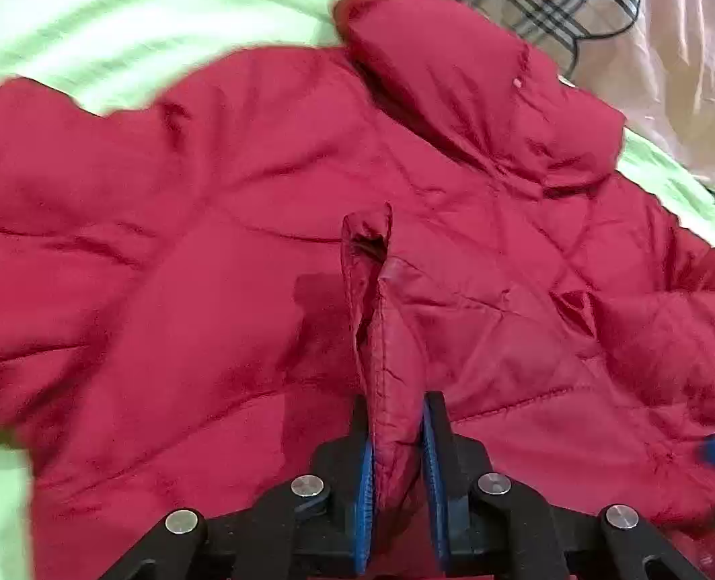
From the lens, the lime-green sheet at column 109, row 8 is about 18.2 cm away.
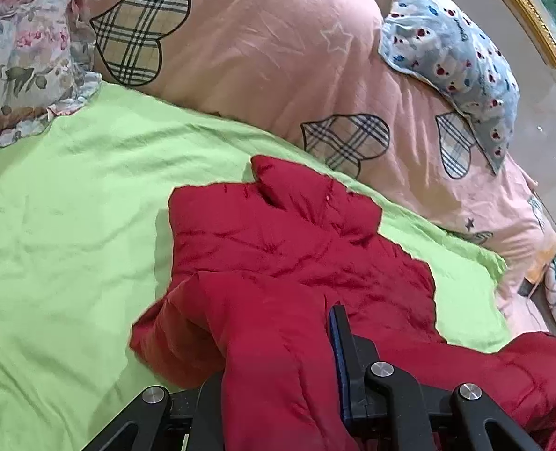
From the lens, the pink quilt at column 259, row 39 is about 39.1 cm away.
